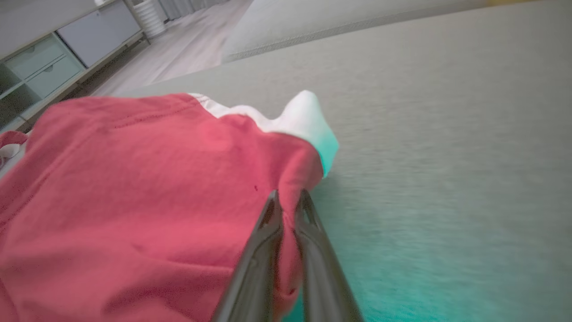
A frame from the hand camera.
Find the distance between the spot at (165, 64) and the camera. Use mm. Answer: 1780 mm
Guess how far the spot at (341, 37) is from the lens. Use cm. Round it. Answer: 26 cm
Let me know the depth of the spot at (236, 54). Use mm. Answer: 469 mm
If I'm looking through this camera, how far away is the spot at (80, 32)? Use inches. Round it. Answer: 69 in
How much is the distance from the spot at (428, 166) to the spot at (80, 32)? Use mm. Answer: 2724 mm
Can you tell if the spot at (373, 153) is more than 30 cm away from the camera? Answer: no
